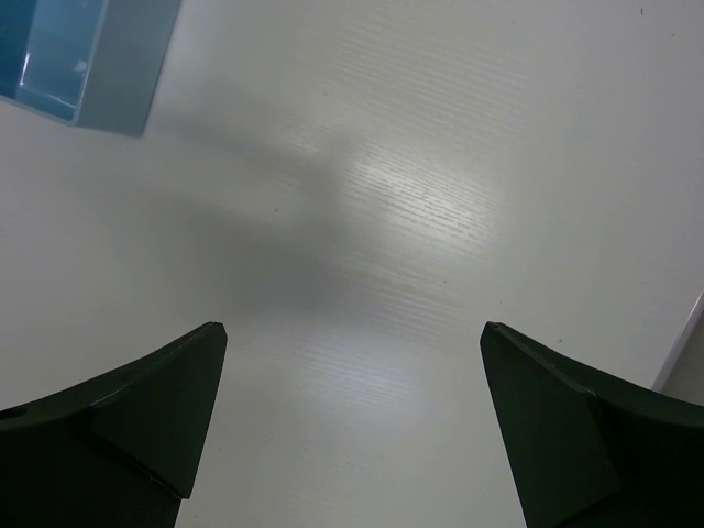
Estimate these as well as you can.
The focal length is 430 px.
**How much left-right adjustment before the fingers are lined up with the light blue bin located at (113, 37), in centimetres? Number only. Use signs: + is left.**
10

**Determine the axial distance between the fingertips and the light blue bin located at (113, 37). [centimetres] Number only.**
12

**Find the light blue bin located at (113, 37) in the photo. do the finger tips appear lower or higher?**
lower

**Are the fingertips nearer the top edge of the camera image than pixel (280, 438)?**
yes

